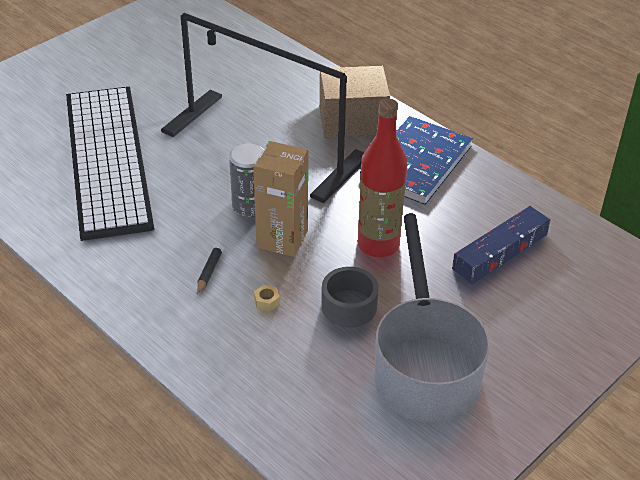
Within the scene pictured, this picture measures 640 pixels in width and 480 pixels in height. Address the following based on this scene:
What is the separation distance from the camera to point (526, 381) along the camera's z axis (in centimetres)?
162.6

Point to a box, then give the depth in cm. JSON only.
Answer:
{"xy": [281, 198], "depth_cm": 173.4}

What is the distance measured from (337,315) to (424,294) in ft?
0.50

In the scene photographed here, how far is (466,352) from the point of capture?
1653 millimetres

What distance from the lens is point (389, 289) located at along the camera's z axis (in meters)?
1.77

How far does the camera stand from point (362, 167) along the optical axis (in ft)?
5.63

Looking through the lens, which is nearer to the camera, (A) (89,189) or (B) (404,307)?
(B) (404,307)

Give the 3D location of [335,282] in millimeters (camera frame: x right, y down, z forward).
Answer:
(26, 71, 1739)

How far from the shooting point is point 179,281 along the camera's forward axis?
177.2 centimetres

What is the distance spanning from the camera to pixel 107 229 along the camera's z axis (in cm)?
184.3

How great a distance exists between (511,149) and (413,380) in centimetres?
215.5

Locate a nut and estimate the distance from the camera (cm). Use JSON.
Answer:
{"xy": [268, 302], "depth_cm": 171.2}

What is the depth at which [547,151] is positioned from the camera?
11.579 ft

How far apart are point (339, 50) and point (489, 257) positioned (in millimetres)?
2319

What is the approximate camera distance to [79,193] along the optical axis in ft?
6.27

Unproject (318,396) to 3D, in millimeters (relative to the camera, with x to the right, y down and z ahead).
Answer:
(-2, 240, 1600)

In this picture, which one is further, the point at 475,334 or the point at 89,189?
the point at 89,189

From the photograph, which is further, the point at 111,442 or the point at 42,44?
the point at 111,442

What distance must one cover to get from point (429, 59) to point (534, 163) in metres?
0.68
